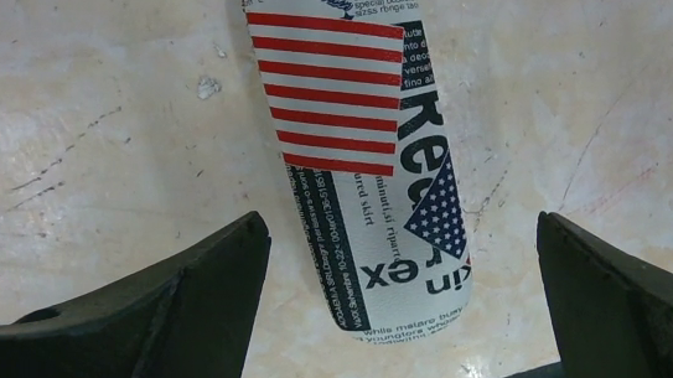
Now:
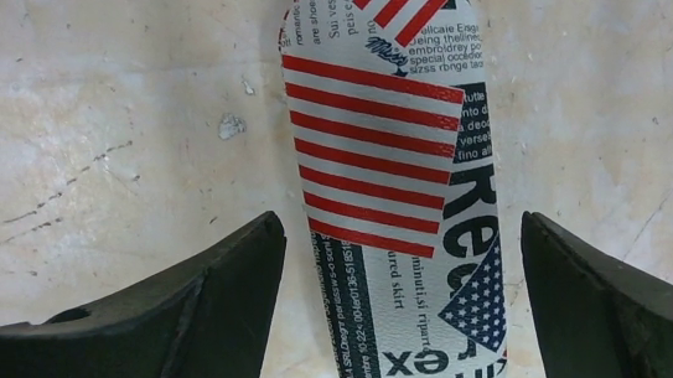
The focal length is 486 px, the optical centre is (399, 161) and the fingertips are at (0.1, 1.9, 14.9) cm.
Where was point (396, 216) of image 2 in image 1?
[358, 141]
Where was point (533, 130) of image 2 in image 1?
[475, 71]
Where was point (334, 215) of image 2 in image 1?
[304, 146]
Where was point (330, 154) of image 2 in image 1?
[295, 93]
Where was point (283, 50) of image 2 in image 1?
[246, 9]
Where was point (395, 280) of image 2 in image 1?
[363, 199]
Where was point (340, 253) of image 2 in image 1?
[313, 181]
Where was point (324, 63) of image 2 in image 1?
[282, 15]
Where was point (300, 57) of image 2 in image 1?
[261, 12]
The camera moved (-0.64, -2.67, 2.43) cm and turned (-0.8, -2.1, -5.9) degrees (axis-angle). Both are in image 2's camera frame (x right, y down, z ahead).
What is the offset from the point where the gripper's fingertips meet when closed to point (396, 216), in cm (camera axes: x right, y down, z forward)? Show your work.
Same point in image 1: (358, 141)
Lens distortion: small
Without the rotation = (358, 141) rotated by (0.8, 2.1, 5.9) degrees = (378, 131)
Shift in y = 131 − 216 = -85 px
Pixels from centre = 131 − 161 = -30 px
Depth = (focal length × move down − pixels from centre × move ahead) / shift = (486 × (-2.67) − (-30) × 2.43) / (-85) = (-1297.62 − (-72.9)) / (-85) = -1224.72 / (-85) = 14.4 cm
Right of the camera = (x − centre x) × depth / focal length = (396 − 399) × 14.4 / 486 = -0.1 cm
Down from the camera = (y − centre y) × depth / focal length = (216 − 161) × 14.4 / 486 = 1.6 cm
From the fingertips = (right, down, depth) − fingertips = (-0.1, 1.6, 14.4) − (0.1, 1.9, 14.9) = (-0.2, -0.3, -0.5) cm
Between the fingers? yes
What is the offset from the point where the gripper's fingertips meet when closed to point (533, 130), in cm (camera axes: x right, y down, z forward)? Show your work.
Same point in image 1: (475, 71)
Lens distortion: small
Without the rotation = (475, 71) rotated by (0.8, 2.1, 5.9) degrees = (503, 73)
Shift in y = 73 − 130 = -57 px
Pixels from centre = 73 − 161 = -88 px
Depth = (focal length × move down − pixels from centre × move ahead) / shift = (486 × (-2.67) − (-88) × 2.43) / (-57) = (-1297.62 − (-213.84)) / (-57) = -1083.78 / (-57) = 19.0 cm
Right of the camera = (x − centre x) × depth / focal length = (533 − 399) × 19.0 / 486 = 5.2 cm
Down from the camera = (y − centre y) × depth / focal length = (130 − 161) × 19.0 / 486 = -1.2 cm
From the fingertips = (right, down, depth) − fingertips = (5.2, -1.2, 19.0) − (0.1, 1.9, 14.9) = (5.1, -3.1, 4.1) cm
Between the fingers? no
